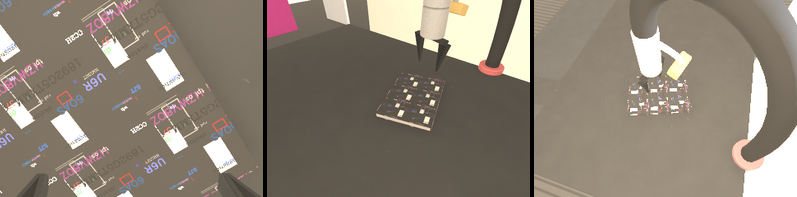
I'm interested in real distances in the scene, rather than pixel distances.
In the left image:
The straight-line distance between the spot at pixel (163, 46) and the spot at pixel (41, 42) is 74 millimeters.
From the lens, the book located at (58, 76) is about 232 millimeters away.
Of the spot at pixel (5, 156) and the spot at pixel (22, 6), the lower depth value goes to the spot at pixel (22, 6).
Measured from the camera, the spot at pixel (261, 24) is 248 millimeters away.
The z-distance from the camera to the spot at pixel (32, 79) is 231 millimeters.
